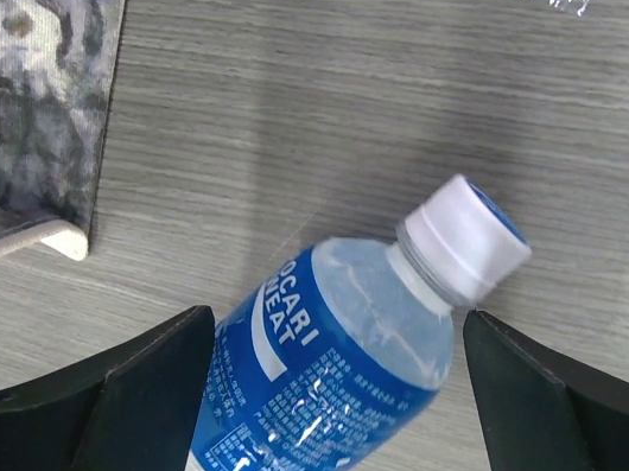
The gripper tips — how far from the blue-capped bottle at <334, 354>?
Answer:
approx. 3.1 cm
